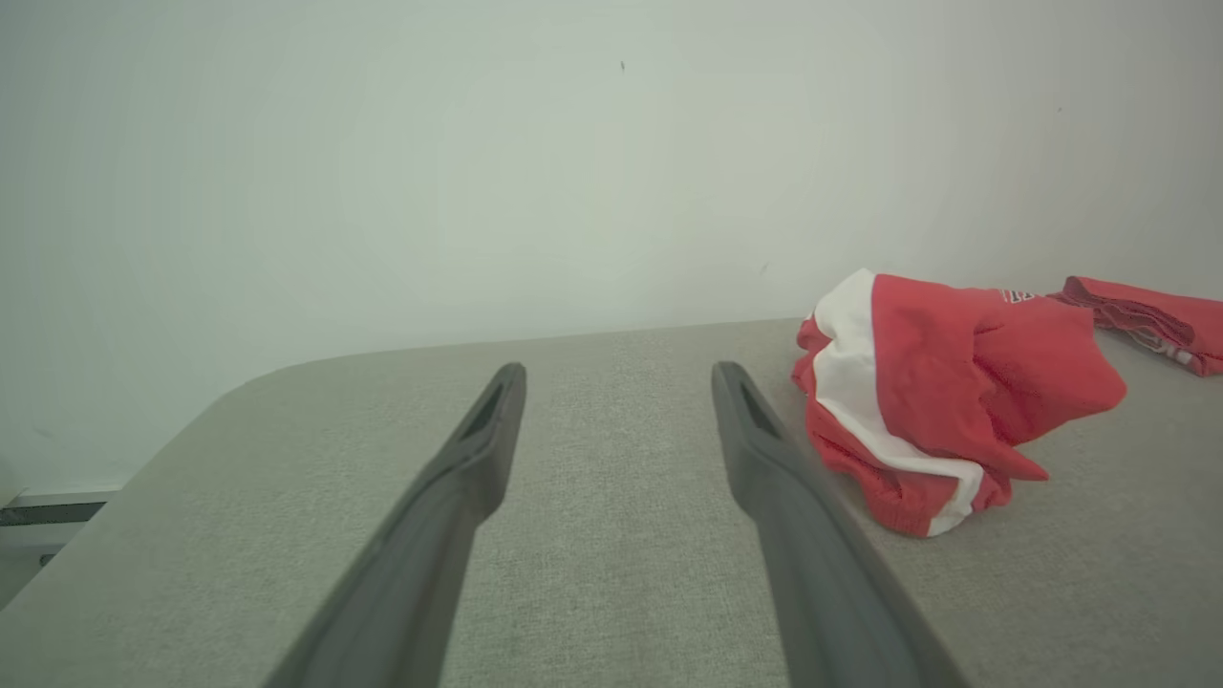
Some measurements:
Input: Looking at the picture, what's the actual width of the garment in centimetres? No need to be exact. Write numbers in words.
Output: sixteen centimetres
